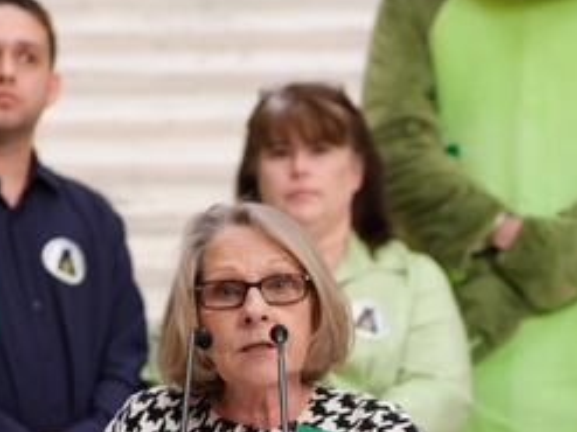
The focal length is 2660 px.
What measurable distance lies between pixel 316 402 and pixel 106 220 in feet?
4.64

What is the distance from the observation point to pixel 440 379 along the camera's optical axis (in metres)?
4.16

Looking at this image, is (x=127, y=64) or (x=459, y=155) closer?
(x=459, y=155)

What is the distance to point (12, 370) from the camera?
4274mm

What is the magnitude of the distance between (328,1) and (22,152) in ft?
11.0

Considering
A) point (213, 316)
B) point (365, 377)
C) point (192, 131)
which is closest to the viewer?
point (213, 316)

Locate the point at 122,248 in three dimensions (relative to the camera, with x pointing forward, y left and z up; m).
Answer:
(4.50, 0.28, -0.06)

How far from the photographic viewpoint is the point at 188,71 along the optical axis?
7.31m

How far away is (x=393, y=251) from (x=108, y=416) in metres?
0.53

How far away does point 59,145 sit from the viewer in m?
6.95

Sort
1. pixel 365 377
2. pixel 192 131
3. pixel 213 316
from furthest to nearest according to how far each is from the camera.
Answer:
pixel 192 131 → pixel 365 377 → pixel 213 316

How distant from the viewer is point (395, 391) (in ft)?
13.5

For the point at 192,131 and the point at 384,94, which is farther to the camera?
the point at 192,131

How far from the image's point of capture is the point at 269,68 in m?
7.34

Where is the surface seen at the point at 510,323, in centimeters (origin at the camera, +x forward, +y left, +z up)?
(440, -37, -18)

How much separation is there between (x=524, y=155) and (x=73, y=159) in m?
2.56

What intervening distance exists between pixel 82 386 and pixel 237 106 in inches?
116

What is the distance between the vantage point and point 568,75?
4.51 metres

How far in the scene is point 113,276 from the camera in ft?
14.6

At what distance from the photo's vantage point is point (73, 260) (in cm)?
439

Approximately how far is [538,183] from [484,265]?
18 centimetres

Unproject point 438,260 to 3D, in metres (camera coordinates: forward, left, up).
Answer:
(4.43, -0.25, -0.07)
